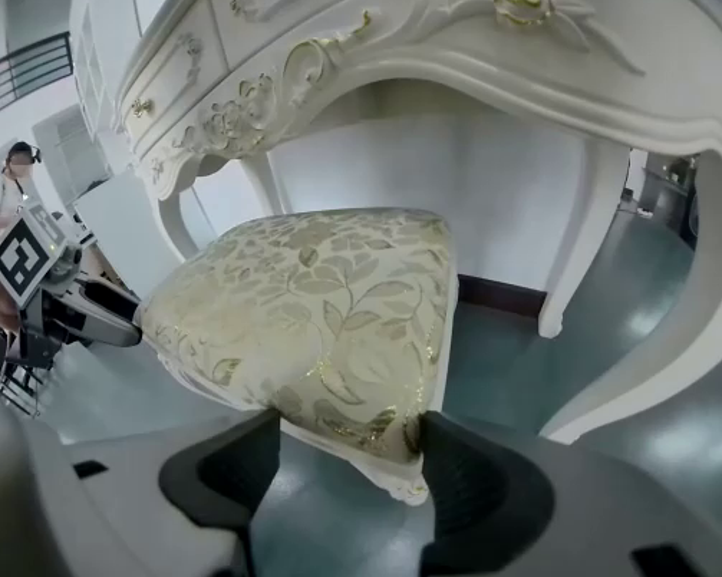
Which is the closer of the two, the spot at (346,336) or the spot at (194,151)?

spot at (346,336)

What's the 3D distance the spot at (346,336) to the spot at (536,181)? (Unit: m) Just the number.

0.568

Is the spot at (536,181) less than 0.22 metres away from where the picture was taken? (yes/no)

No

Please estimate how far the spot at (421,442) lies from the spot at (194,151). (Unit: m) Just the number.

0.385

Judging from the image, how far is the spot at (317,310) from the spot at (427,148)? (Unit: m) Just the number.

0.535

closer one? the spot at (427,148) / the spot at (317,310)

spot at (317,310)

